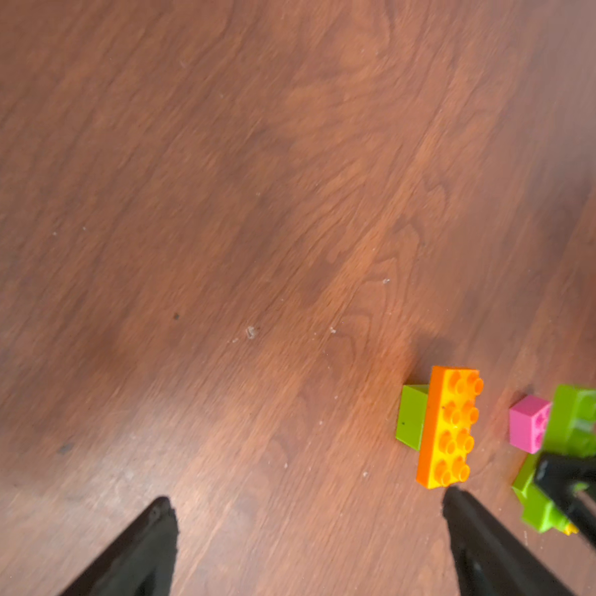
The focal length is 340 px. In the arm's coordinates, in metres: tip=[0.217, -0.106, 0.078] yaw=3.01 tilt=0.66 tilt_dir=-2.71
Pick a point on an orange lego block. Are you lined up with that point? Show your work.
Orange lego block: at (455, 389)
Where the gripper would land if lowered straight down: (230, 413)
Offset right in the image ≈ 0.113 m
Offset up in the image ≈ -0.002 m
Image right, in the arm's axes = (cos(yaw), sin(yaw)) = (cos(3.01), sin(3.01)) = (-0.991, 0.131)
Image up, in the arm's axes = (-sin(yaw), cos(yaw)) = (-0.131, -0.991)
Move = offset right × image right + offset up × image up = 0.113 × (-0.991, 0.131) + (-0.002) × (-0.131, -0.991) = (-0.112, 0.017) m
Target = tip + move = (0.217, -0.106) + (-0.112, 0.017) = (0.105, -0.089) m
Length of the move = √((-0.112)² + 0.017²) = 0.113 m
Lined up (within 0.02 m)? 0.113 ≥ 0.02, so no
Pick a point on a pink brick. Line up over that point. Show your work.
Pink brick: at (532, 411)
Where the gripper would land if lowered straight down: (230, 413)
Offset right in the image ≈ 0.242 m
Offset up in the image ≈ -0.049 m
Image right, in the arm's axes = (cos(yaw), sin(yaw)) = (cos(3.01), sin(3.01)) = (-0.991, 0.131)
Image up, in the arm's axes = (-sin(yaw), cos(yaw)) = (-0.131, -0.991)
Move = offset right × image right + offset up × image up = 0.242 × (-0.991, 0.131) + (-0.049) × (-0.131, -0.991) = (-0.233, 0.080) m
Target = tip + move = (0.217, -0.106) + (-0.233, 0.080) = (-0.016, -0.026) m
Length of the move = √((-0.233)² + 0.080²) = 0.246 m
Lined up to begin with (within 0.02 m)? 0.246 ≥ 0.02, so no
